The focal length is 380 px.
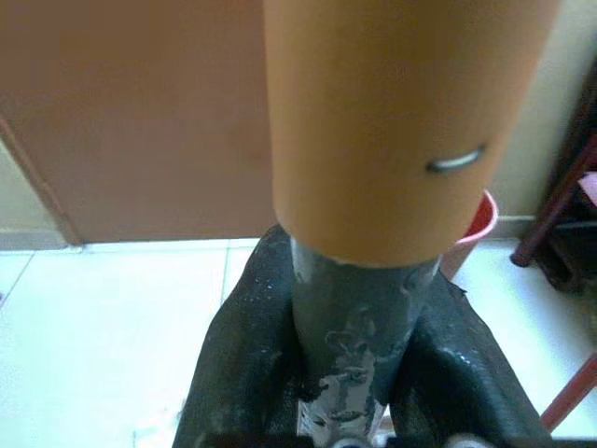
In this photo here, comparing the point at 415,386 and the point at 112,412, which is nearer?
the point at 415,386

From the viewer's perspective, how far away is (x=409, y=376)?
0.064m

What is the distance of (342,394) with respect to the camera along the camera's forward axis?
0.066 meters

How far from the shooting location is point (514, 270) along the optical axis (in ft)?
3.163

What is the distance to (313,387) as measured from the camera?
67 millimetres

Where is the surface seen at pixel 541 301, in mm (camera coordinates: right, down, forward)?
(572, 184, 902)

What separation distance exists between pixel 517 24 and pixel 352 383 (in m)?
0.056

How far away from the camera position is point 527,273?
0.959 meters

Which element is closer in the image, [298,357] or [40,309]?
[298,357]

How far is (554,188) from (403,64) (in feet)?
3.590

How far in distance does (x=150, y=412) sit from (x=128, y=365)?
118 millimetres

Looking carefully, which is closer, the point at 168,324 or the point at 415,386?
the point at 415,386

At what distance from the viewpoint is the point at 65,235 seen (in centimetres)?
102.7

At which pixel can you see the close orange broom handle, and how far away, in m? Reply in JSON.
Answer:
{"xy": [391, 122], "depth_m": 0.049}

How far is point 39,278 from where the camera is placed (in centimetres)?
94.6

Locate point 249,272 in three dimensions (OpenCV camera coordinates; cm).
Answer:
(-1.0, 0.9, 7.0)

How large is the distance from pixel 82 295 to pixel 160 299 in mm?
194

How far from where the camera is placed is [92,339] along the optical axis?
847 millimetres
